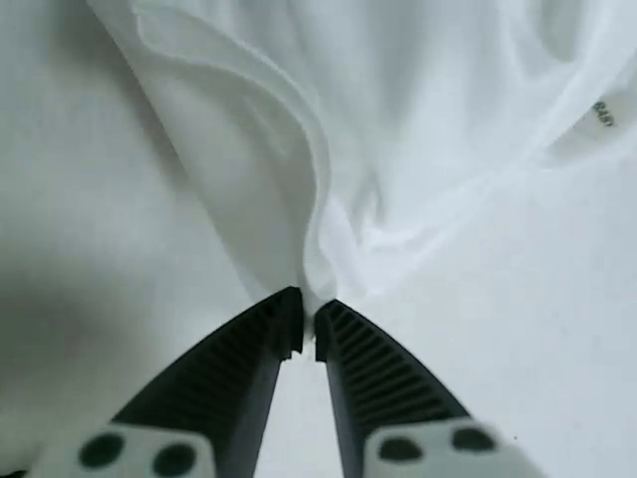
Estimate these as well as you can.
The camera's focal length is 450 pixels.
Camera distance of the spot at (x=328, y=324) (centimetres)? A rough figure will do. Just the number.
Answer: 12
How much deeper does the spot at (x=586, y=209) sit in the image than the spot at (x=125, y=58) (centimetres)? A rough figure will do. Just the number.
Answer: 4
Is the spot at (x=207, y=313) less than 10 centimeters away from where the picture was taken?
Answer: No
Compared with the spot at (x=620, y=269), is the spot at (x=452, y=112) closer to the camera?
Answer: Yes
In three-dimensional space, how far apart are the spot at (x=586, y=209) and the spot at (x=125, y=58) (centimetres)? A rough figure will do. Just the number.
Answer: 18
